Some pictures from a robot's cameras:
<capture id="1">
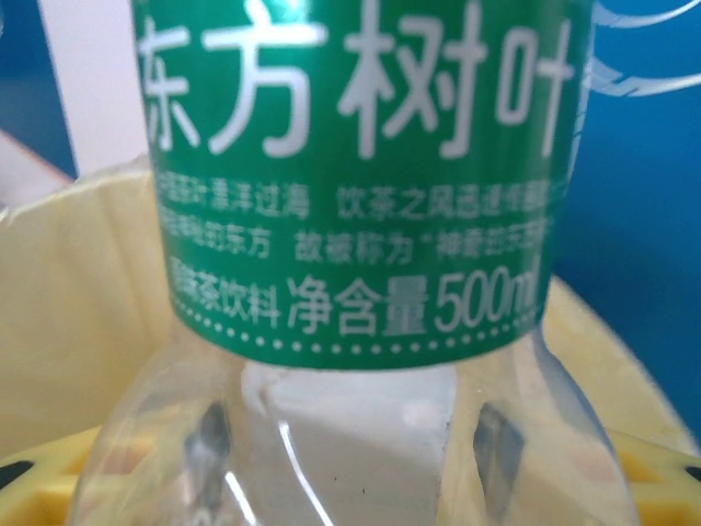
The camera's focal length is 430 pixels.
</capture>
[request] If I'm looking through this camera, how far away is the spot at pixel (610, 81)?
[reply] 0.157 m
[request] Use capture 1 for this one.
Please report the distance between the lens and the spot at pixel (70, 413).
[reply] 0.170 m
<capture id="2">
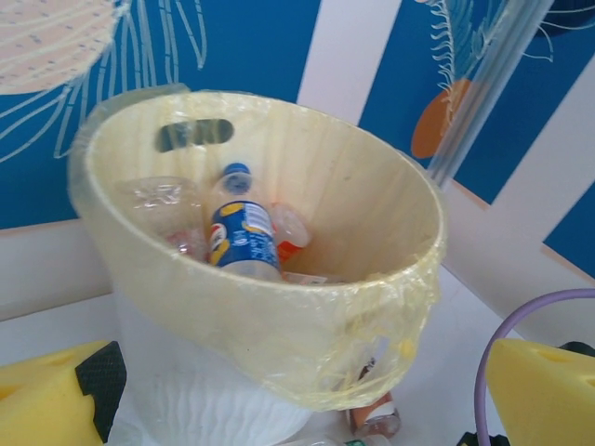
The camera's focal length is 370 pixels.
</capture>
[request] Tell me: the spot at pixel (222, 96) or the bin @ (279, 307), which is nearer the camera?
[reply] the bin @ (279, 307)
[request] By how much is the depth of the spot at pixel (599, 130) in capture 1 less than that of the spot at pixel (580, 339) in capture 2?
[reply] 0.447 m
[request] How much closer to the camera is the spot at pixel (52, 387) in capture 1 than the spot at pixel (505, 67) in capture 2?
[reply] 0.468 m
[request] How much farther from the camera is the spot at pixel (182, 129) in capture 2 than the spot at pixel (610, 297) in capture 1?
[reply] 0.157 m
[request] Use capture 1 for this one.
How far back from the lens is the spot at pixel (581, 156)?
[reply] 0.174 m
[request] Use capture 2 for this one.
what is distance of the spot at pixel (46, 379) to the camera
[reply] 0.071 m
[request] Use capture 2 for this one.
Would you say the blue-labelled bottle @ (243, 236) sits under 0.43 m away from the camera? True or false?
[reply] true
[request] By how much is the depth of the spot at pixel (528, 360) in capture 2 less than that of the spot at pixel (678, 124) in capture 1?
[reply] 0.075 m
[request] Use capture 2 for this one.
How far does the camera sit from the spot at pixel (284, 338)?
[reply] 0.201 m
